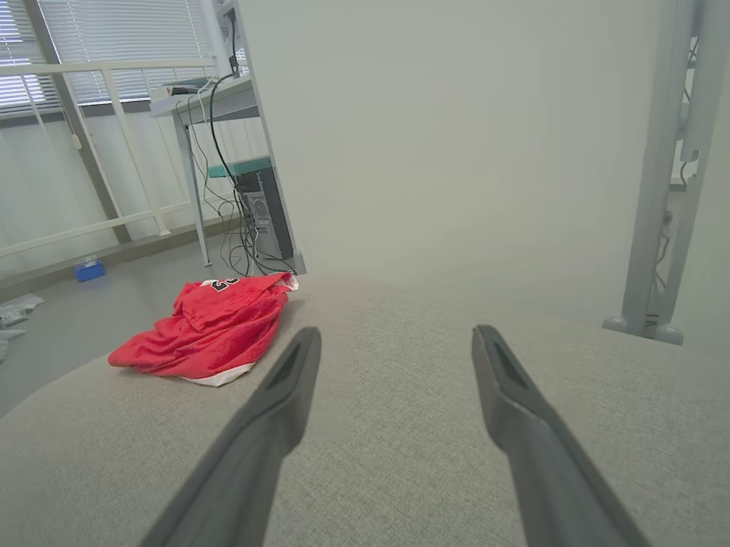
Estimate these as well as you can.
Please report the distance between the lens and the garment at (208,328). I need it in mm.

Looks like 408 millimetres.

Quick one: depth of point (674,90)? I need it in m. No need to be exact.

Depth: 0.45 metres.

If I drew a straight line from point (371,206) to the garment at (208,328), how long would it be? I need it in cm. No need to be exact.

That's roughly 58 centimetres.

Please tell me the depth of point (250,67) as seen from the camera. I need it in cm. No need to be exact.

Point (250,67) sits about 105 centimetres away.

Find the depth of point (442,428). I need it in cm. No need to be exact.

Roughly 27 centimetres.

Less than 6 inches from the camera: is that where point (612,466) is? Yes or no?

No

